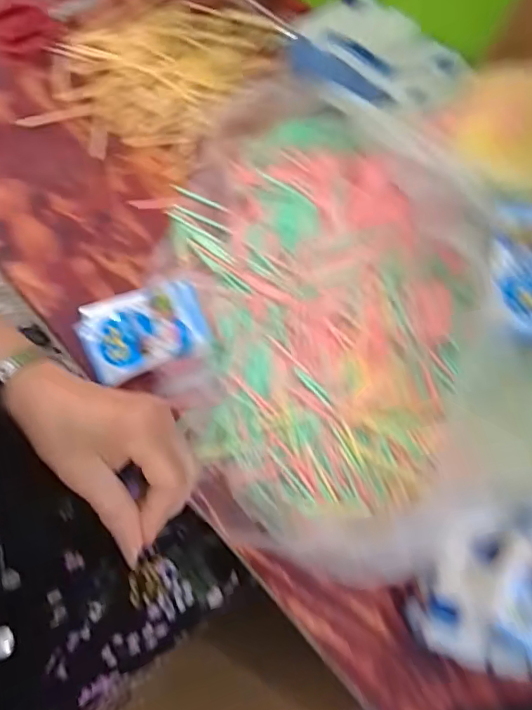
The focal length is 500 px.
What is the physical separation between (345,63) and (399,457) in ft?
1.38

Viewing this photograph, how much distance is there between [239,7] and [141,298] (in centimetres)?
43.7

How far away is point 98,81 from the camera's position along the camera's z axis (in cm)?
57.9

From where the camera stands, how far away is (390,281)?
474mm

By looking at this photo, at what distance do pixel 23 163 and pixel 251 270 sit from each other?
28.9cm

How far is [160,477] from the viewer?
289 millimetres

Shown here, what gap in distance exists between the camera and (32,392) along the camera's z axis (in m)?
0.29

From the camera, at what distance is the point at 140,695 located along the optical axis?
722 millimetres

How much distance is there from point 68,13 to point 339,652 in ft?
2.53

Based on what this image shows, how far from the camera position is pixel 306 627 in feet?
1.38

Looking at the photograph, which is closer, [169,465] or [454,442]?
[169,465]

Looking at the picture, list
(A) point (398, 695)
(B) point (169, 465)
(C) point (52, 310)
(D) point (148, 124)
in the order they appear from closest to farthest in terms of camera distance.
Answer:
(B) point (169, 465) → (A) point (398, 695) → (C) point (52, 310) → (D) point (148, 124)

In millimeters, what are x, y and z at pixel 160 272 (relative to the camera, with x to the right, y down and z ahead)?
(-110, -87, 518)

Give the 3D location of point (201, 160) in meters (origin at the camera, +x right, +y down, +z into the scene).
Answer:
(-0.073, -0.219, 0.558)

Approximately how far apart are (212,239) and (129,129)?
0.17 meters

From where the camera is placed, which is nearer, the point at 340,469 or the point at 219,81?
the point at 340,469

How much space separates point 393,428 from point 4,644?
0.32 m

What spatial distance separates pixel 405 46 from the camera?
0.55m

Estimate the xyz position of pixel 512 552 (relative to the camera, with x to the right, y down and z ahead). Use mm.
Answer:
(182, 146, 368)

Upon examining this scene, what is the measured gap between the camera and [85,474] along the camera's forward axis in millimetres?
288

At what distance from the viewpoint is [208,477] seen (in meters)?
0.46

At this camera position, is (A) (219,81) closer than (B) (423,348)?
No

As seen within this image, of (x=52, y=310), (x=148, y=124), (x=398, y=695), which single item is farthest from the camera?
(x=148, y=124)
